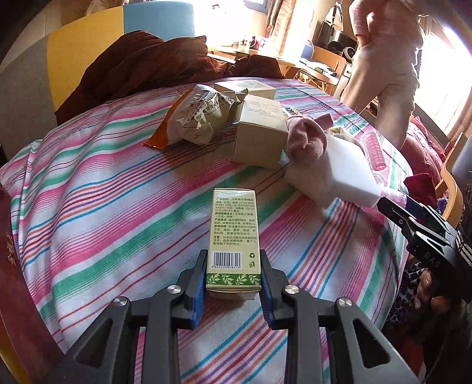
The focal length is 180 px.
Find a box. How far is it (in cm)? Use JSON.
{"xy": [233, 267], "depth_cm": 9.5}
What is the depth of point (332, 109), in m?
0.404
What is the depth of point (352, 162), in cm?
16.3
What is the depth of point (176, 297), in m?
0.071
